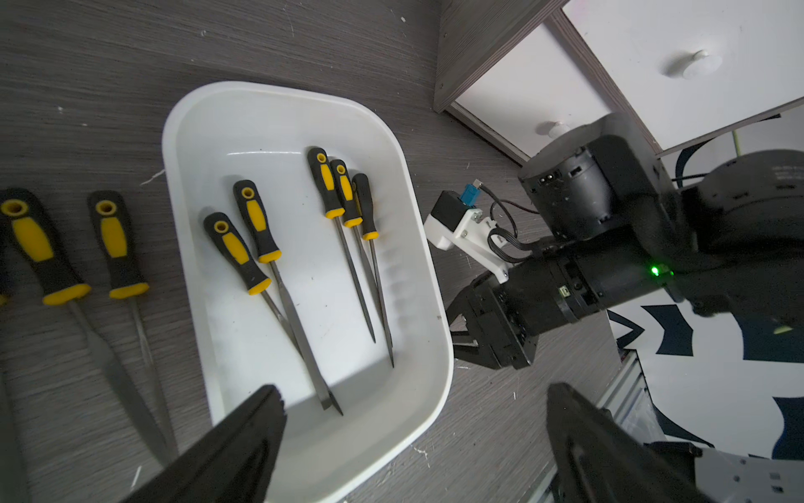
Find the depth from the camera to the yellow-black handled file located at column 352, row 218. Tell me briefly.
I'd estimate 25.9 cm.

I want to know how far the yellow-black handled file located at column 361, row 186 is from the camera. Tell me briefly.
26.7 cm or so.

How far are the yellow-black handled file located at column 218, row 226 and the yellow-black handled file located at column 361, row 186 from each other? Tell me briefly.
The distance is about 11.9 cm.

